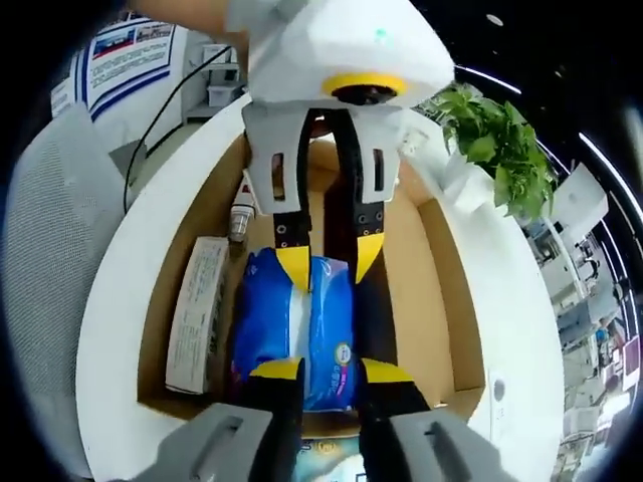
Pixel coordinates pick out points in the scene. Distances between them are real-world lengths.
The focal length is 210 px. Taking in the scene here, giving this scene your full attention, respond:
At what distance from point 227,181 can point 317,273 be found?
145mm

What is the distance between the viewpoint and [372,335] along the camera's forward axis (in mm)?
147

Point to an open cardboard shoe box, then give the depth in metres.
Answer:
[442, 291], 0.255 metres

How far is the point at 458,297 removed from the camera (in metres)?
0.236

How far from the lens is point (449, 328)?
0.749ft

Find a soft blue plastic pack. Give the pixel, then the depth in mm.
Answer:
(301, 321), 143 mm

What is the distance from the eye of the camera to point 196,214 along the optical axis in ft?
0.472

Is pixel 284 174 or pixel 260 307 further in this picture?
pixel 260 307

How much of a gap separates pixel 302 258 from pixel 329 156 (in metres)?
0.183

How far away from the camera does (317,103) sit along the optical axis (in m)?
0.079

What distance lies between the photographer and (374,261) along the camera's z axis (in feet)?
0.551

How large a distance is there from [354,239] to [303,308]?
0.061 metres

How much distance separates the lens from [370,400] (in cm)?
6.7

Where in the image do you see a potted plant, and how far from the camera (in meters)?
[492,141], 0.271 meters

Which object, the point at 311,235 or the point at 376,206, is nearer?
the point at 376,206

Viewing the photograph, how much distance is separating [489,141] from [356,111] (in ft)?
1.205

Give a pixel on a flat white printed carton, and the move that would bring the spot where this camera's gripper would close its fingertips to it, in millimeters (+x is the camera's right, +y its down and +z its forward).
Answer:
(196, 311), offset (-101, -21, -10)

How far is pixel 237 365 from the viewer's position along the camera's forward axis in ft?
0.401

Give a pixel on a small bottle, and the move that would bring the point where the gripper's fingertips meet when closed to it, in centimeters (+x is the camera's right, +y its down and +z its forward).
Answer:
(239, 216), offset (-11.1, -10.4, 8.5)

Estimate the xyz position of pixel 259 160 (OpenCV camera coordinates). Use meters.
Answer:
(-0.037, -0.052, 0.096)

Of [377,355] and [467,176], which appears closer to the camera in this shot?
[377,355]

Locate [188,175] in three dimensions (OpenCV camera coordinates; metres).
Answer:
(-0.224, -0.135, 0.258)
